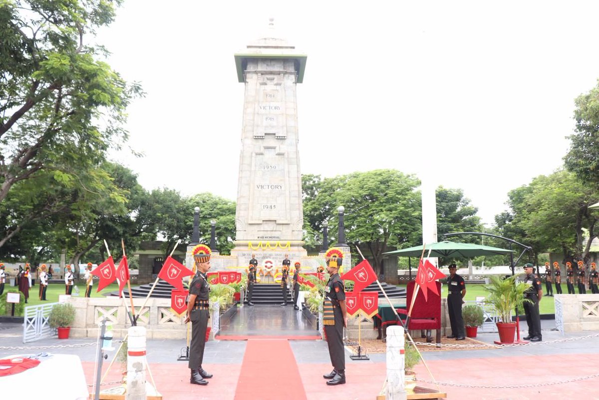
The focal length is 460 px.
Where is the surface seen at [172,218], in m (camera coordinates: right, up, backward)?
(-12.33, -1.78, -44.38)

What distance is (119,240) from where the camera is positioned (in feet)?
141

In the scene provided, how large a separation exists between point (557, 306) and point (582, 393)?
7072mm

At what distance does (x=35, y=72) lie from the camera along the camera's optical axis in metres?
13.9

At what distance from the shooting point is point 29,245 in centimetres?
3997

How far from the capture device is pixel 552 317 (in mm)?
16484

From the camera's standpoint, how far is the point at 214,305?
12.4 meters

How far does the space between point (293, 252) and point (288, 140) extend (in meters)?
7.47

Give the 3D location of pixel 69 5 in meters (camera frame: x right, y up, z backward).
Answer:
(-7.72, 6.50, -15.27)

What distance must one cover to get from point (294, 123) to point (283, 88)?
249cm

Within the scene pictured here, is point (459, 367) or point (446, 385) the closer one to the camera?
point (446, 385)

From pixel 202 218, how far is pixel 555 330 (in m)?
37.5

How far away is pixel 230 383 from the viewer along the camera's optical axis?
7.55 metres

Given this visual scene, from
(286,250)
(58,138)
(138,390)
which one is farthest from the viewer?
(286,250)

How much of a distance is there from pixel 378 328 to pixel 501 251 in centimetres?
378

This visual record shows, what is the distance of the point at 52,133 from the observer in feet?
51.0

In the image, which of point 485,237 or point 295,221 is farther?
point 485,237

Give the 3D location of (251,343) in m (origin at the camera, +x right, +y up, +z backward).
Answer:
(-1.18, -3.55, -11.30)

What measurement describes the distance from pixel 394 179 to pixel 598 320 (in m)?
29.1

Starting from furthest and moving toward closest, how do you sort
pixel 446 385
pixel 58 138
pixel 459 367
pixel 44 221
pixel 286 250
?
pixel 44 221 → pixel 286 250 → pixel 58 138 → pixel 459 367 → pixel 446 385

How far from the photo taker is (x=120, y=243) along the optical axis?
42812 millimetres

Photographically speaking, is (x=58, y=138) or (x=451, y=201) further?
(x=451, y=201)

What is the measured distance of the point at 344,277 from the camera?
9.68 metres
